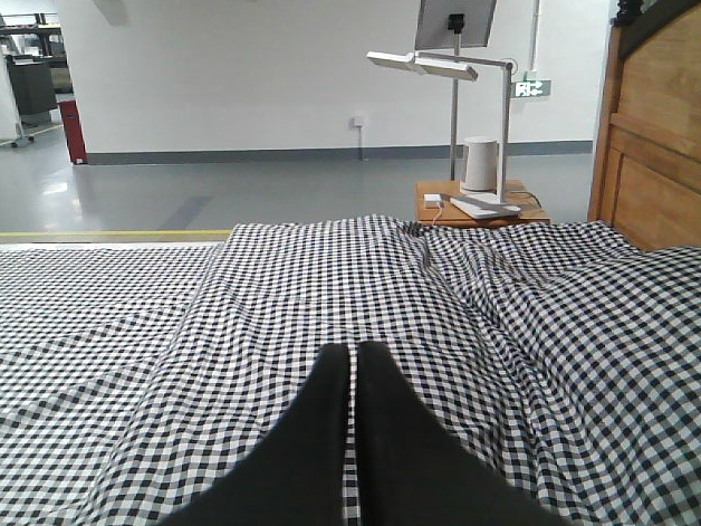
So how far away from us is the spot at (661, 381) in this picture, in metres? Roughly 0.661 m.
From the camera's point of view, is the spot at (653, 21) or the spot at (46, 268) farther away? The spot at (46, 268).
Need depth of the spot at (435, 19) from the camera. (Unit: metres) Roughly 2.064 m.
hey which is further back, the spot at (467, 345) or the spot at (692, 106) The spot at (692, 106).
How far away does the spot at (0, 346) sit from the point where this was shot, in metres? Roughly 1.080 m.
